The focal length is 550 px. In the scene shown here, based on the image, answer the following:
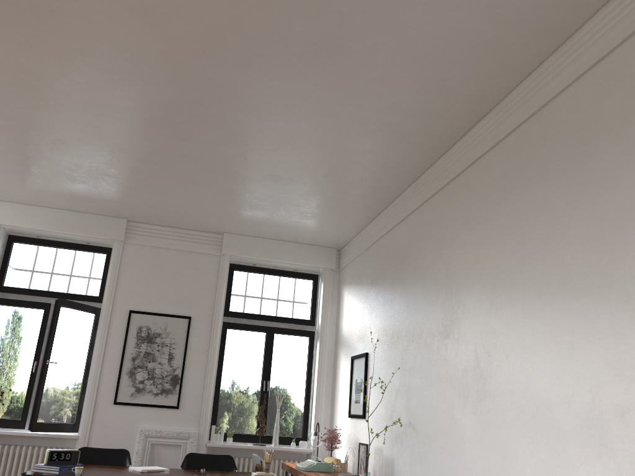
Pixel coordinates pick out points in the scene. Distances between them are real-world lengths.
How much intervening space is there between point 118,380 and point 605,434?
21.1 ft

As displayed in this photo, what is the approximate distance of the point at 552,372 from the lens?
11.6ft

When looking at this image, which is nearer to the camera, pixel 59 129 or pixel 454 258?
pixel 454 258

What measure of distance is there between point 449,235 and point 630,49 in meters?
2.34

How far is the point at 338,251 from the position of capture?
29.6ft

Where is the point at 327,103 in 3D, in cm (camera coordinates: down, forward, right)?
(-128, 482, 8)

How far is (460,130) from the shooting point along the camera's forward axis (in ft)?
16.7

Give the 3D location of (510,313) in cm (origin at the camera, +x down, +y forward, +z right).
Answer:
(48, 409, 143)

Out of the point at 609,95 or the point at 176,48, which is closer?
the point at 609,95

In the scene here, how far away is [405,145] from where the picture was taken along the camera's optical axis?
544cm

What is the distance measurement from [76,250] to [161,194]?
2090 mm

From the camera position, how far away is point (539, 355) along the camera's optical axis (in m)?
3.68

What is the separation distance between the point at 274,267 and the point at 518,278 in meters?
5.40

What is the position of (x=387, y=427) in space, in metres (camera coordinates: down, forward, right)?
(1.81, 5.60, 0.71)

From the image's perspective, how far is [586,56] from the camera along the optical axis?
11.8ft

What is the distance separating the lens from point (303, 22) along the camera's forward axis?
384cm

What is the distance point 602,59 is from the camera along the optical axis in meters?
3.47

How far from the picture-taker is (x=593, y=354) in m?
3.21

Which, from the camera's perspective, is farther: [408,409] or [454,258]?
[408,409]

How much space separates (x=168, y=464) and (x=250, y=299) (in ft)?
8.71

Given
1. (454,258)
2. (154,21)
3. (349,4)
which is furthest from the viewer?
(454,258)

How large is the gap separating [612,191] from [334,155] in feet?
9.94

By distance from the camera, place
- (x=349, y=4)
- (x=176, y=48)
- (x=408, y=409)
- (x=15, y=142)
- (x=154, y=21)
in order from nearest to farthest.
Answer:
(x=349, y=4) < (x=154, y=21) < (x=176, y=48) < (x=408, y=409) < (x=15, y=142)
